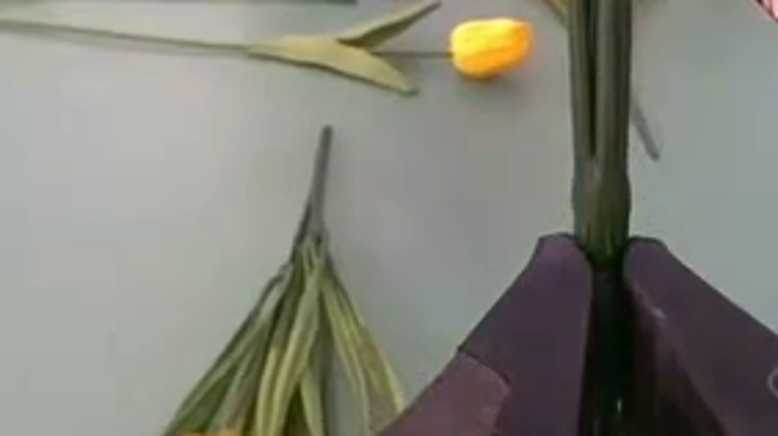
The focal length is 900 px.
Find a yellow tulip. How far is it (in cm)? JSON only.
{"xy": [492, 42], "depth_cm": 52.3}
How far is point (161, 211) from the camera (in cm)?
39.0
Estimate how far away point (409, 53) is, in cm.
54.7
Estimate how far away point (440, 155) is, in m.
0.457
